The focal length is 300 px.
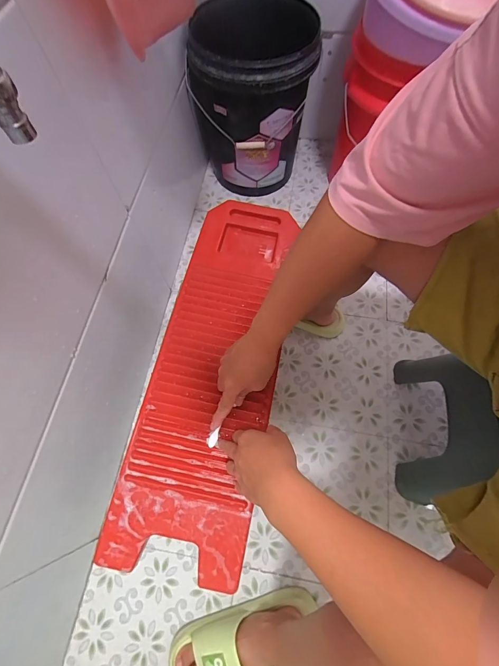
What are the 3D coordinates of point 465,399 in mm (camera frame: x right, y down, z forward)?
(408, 127, 569)

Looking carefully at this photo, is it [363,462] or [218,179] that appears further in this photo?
[218,179]

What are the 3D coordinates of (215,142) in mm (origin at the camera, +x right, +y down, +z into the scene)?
(-96, -537, 835)

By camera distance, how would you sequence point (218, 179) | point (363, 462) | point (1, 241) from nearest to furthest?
point (1, 241)
point (363, 462)
point (218, 179)

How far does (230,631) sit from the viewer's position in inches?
20.74

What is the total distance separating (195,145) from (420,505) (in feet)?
3.74

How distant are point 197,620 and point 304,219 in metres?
1.04

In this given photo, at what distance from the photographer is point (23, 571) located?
1.821ft

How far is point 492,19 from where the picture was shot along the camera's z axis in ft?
0.54

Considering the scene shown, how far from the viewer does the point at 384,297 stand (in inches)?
32.94

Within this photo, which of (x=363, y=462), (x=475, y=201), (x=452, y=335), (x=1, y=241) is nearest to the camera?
(x=475, y=201)

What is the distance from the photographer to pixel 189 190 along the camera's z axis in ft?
3.23

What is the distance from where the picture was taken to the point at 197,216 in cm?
97.5

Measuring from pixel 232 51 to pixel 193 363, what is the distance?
828 mm

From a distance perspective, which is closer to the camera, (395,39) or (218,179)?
(395,39)

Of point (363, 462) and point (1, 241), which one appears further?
point (363, 462)

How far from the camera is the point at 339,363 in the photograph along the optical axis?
2.527ft

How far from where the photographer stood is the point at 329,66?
89.0 centimetres

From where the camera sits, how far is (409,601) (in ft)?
0.65

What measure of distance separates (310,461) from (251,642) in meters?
0.32

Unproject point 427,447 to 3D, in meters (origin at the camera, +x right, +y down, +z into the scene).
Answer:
(0.410, 0.266, 0.695)

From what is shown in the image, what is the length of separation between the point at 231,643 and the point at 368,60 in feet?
3.72

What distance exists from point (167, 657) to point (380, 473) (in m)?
0.55
